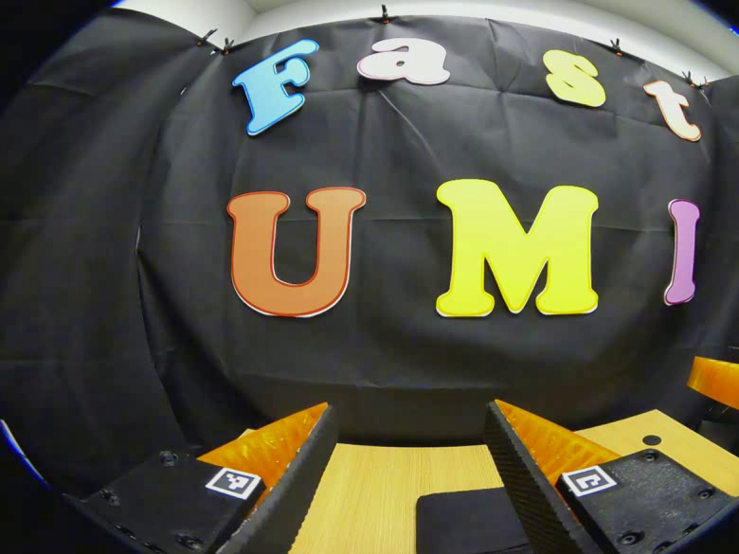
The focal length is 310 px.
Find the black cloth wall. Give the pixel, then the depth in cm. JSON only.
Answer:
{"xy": [418, 335], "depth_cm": 55.2}

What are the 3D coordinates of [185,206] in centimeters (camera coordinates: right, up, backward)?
(-45.6, 19.3, -62.3)

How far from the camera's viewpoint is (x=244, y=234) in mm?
615

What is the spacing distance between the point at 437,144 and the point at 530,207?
0.239 m

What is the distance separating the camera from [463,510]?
1.076ft

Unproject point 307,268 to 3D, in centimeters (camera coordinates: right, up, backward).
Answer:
(-12.5, 2.0, -59.7)

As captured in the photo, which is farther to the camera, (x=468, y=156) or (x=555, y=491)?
(x=468, y=156)

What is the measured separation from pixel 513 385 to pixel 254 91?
100.5 cm

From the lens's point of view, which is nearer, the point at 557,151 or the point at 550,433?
the point at 550,433

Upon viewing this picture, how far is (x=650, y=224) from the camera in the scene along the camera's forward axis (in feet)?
1.480

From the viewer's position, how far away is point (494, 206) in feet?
1.733

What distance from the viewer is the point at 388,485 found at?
42.4 cm

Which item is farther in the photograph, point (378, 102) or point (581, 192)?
point (378, 102)

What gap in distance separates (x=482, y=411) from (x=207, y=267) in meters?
0.698

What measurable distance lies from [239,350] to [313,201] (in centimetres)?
39.8

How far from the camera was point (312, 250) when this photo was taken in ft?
1.954

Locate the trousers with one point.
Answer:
(468, 525)

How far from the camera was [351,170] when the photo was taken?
0.584 metres

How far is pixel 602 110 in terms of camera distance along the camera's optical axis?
1.571 ft
